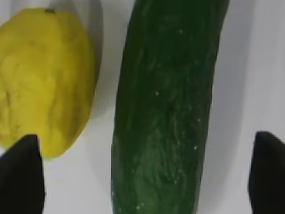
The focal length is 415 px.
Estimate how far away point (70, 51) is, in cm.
16.9
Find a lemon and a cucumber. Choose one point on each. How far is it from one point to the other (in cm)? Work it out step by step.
Lemon: pixel (40, 82), depth: about 16.3 cm
Cucumber: pixel (171, 99), depth: about 16.1 cm
Offset in the image plane: about 5.2 cm
Depth offset = 16.3 - 16.1 = 0.2 cm
Total distance = sqrt(offset in the image plane^2 + depth offset^2) = sqrt(5.2^2 + 0.2^2) = 5.2 cm
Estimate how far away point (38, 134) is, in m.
0.170
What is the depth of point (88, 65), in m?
0.181
